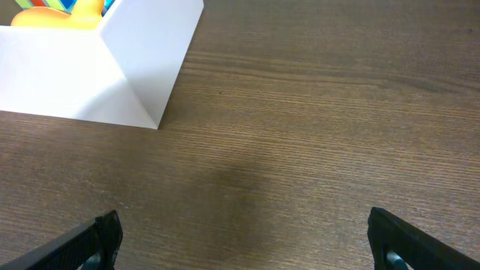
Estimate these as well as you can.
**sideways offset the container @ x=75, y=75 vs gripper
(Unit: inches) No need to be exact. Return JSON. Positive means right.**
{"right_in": -5}

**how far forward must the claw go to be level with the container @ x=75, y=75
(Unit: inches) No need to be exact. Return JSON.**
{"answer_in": 4}

